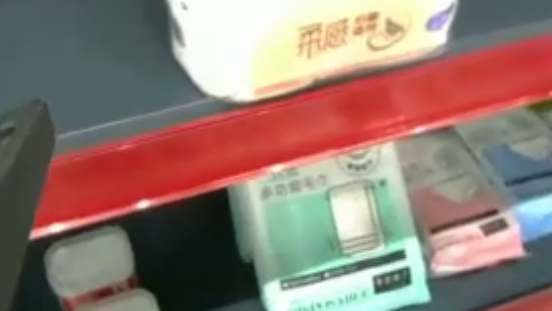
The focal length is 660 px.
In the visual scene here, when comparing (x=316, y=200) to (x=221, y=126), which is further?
(x=316, y=200)

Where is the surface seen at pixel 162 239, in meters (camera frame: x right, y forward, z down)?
(-0.125, 0.744, 0.095)

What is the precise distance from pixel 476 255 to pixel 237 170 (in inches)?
17.80

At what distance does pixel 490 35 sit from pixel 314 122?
11.2 cm

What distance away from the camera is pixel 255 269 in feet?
2.367

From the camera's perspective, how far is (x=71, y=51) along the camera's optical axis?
363 mm

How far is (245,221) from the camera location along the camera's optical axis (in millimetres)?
663

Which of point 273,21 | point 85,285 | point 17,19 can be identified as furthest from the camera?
point 85,285

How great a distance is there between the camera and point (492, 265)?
73.5 centimetres

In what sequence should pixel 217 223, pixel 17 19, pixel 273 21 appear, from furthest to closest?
pixel 217 223 → pixel 17 19 → pixel 273 21

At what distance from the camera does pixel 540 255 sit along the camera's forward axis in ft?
2.469

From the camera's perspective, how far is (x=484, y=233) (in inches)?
28.71

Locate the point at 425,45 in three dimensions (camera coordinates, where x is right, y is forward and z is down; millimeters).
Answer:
(80, 355, -58)

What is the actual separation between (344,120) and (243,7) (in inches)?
3.71

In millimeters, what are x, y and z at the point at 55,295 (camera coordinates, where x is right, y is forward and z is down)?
(-229, 691, 148)

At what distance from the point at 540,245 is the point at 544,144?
12.3 centimetres

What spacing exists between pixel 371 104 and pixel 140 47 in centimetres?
13.0

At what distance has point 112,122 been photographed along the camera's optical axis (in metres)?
0.328

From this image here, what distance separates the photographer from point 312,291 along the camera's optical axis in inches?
26.09

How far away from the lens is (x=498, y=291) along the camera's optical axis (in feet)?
2.366

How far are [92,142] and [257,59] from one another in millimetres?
90

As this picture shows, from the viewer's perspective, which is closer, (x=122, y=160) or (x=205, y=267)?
(x=122, y=160)

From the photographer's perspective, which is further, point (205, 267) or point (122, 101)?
point (205, 267)
